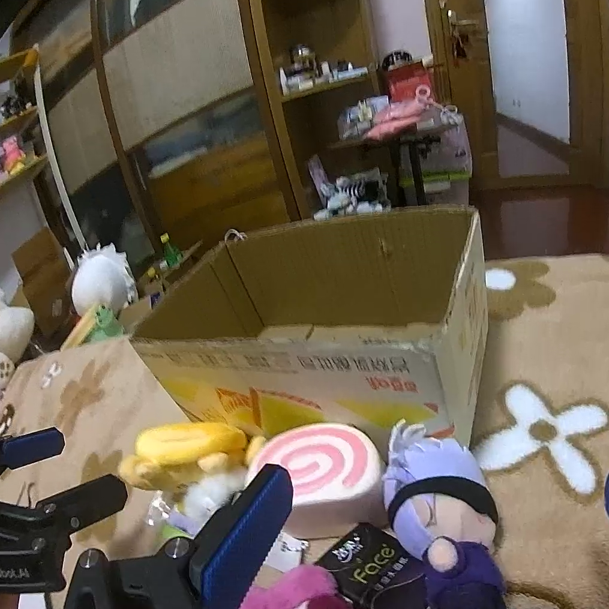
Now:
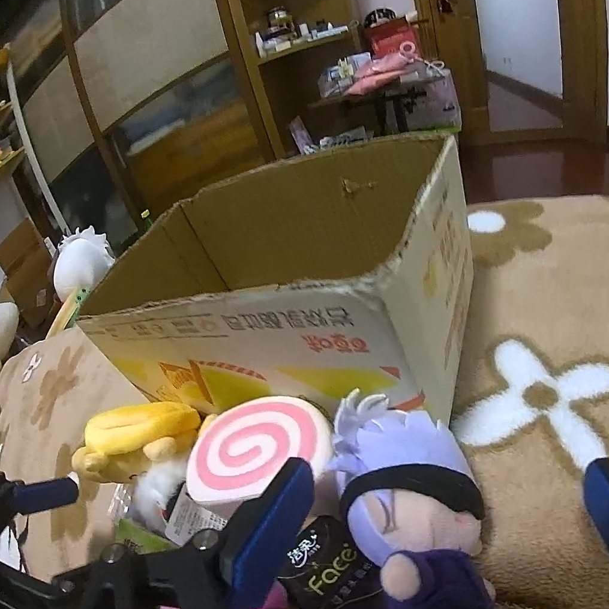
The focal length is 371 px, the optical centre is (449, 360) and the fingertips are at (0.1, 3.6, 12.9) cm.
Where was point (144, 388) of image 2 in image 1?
[188, 408]
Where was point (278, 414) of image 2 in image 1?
[332, 438]
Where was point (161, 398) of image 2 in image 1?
[204, 419]
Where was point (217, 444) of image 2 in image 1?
[277, 459]
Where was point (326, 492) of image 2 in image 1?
[373, 500]
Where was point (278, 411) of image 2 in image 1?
[331, 435]
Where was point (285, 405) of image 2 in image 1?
[337, 431]
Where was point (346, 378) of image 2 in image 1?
[394, 411]
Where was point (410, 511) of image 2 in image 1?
[446, 511]
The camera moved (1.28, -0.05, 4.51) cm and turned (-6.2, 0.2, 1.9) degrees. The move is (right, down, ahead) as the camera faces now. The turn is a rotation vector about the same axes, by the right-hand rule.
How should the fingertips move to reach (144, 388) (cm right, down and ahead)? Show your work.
Match in image 1: (188, 408)
Lens distortion: too large to triangulate
Depth by eye ~ 20.4 cm
Right of the camera ~ -22.5 cm
Down from the camera ~ 2.0 cm
From the fingertips = (right, down, depth) - fingertips = (-22.5, 2.0, 20.4) - (0.1, 3.6, 12.9) = (-22.6, -1.6, 7.5) cm
Is that point where the fingertips would close? no
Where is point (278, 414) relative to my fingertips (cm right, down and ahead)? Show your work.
Match in image 1: (332, 438)
Lens distortion: too large to triangulate
Depth by eye ~ 15.2 cm
Right of the camera ~ -7.6 cm
Down from the camera ~ 2.4 cm
From the fingertips = (right, down, depth) - fingertips = (-7.6, 2.4, 15.2) - (0.1, 3.6, 12.9) = (-7.7, -1.2, 2.3) cm
Is that point where the fingertips would close? no
